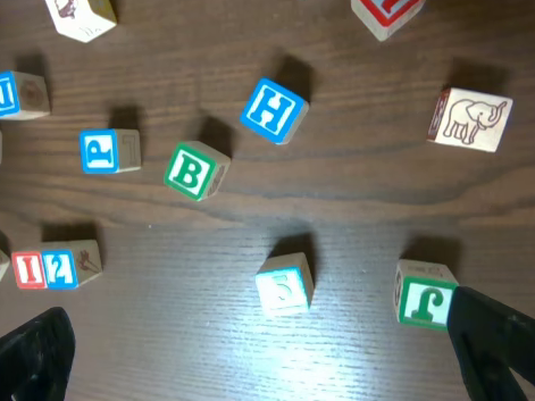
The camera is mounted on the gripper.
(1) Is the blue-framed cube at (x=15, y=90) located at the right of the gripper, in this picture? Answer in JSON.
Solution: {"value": false}
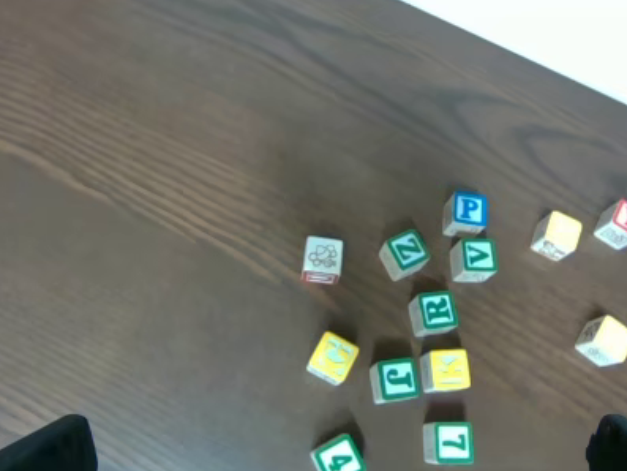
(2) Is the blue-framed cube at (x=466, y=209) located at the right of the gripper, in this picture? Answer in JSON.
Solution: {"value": true}
